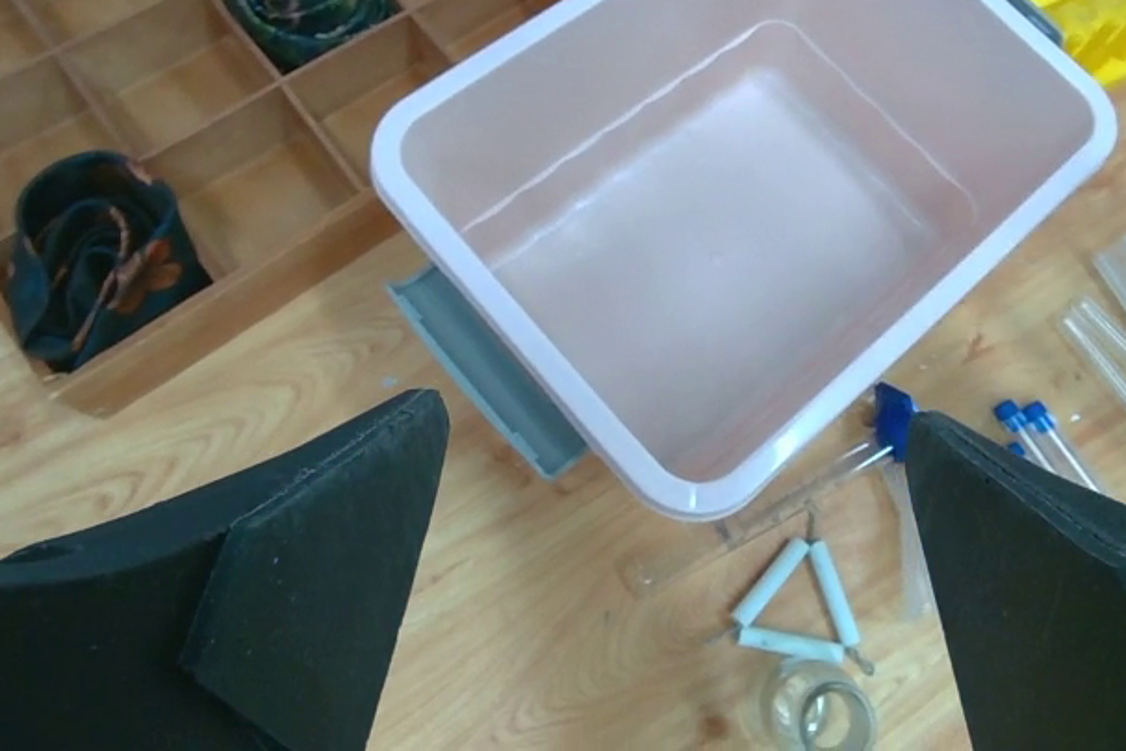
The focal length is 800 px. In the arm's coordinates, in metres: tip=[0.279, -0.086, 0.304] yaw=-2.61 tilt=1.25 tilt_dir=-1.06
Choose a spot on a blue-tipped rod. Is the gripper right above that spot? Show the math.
Blue-tipped rod: pixel (891, 414)
Where the gripper would land: (623, 554)
Gap right in the image ~ 0.139 m
Gap up in the image ~ 0.073 m
Image right, in the arm's axes = (cos(yaw), sin(yaw)) = (cos(-2.61), sin(-2.61)) = (-0.862, -0.507)
Image up, in the arm's axes = (-sin(yaw), cos(yaw)) = (0.507, -0.862)
Move = gap right * image right + gap up * image up = 0.139 * (-0.862, -0.507) + 0.073 * (0.507, -0.862) = (-0.083, -0.133) m
Target = tip + move = (0.279, -0.086) + (-0.083, -0.133) = (0.196, -0.219) m
Length of the move = sqrt((-0.083)**2 + (-0.133)**2) = 0.157 m
Lined up (within 0.02 m)? 0.157 >= 0.02, so no
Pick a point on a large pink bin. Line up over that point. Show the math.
Large pink bin: pixel (746, 177)
Where the gripper would land: (623, 554)
Gap right in the image ~ 0.066 m
Gap up in the image ~ 0.228 m
Image right, in the arm's axes = (cos(yaw), sin(yaw)) = (cos(-2.61), sin(-2.61)) = (-0.862, -0.507)
Image up, in the arm's axes = (-sin(yaw), cos(yaw)) = (0.507, -0.862)
Move = gap right * image right + gap up * image up = 0.066 * (-0.862, -0.507) + 0.228 * (0.507, -0.862) = (0.059, -0.230) m
Target = tip + move = (0.279, -0.086) + (0.059, -0.230) = (0.338, -0.316) m
Length of the move = sqrt(0.059**2 + (-0.230)**2) = 0.237 m
Lined up before moving (within 0.02 m)? 0.237 >= 0.02, so no
